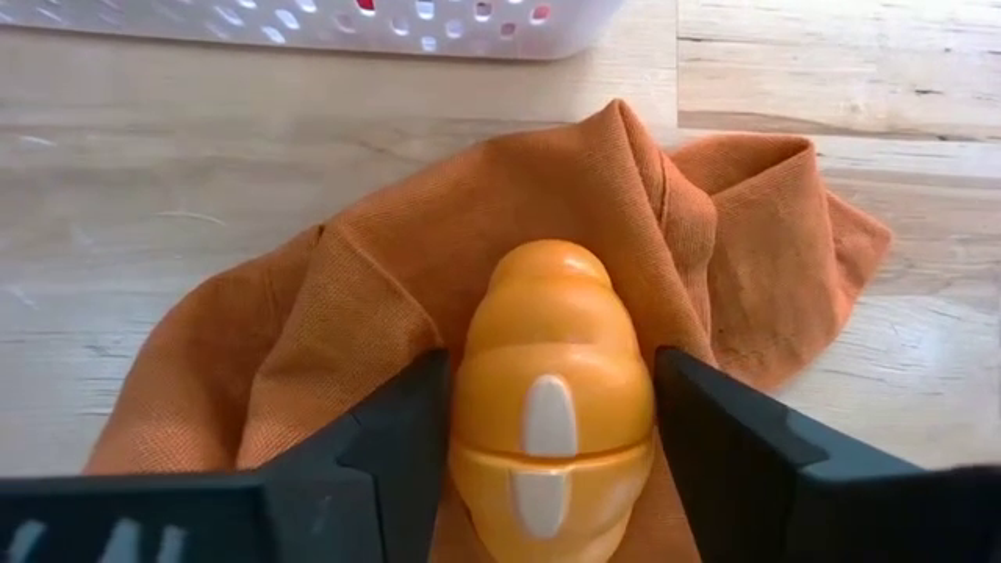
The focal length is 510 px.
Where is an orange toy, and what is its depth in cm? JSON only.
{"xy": [551, 448], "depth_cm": 8.7}
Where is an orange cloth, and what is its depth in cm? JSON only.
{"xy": [739, 252], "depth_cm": 12.2}
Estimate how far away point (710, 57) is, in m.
0.135
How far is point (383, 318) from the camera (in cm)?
10.8
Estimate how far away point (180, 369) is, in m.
0.107
